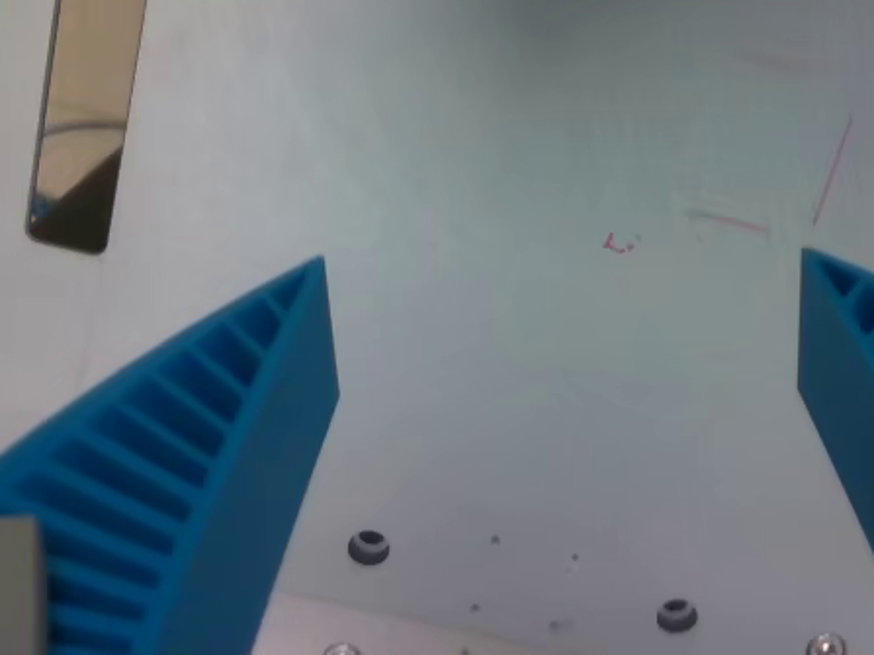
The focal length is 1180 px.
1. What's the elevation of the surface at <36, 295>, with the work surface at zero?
0.0 cm
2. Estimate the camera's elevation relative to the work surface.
43.8 cm
